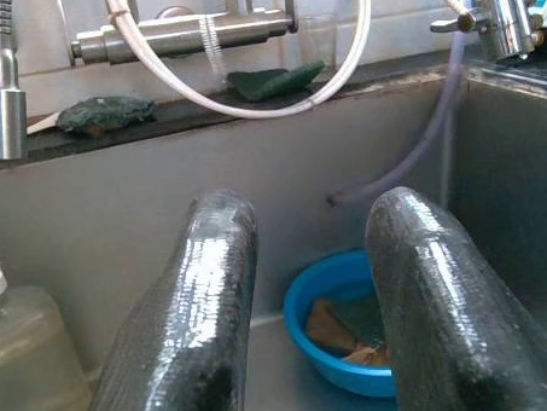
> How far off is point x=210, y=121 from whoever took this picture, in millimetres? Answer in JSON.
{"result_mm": 392}
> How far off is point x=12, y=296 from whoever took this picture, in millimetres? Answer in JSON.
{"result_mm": 350}
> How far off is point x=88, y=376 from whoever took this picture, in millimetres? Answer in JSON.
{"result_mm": 433}
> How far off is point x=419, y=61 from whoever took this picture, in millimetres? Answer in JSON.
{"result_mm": 472}
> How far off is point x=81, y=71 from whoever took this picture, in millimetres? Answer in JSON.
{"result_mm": 395}
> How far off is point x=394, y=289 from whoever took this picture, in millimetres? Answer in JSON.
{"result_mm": 84}
